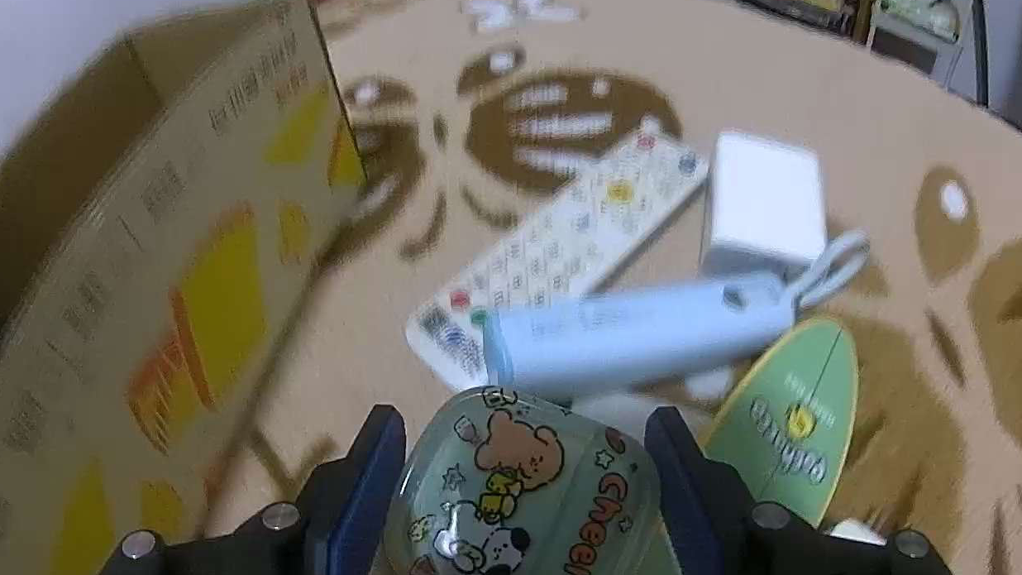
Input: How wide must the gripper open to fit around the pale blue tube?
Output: about 0.031 m
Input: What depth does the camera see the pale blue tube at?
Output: about 0.152 m
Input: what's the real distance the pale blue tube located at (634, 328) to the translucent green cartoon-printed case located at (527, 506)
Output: about 0.072 m
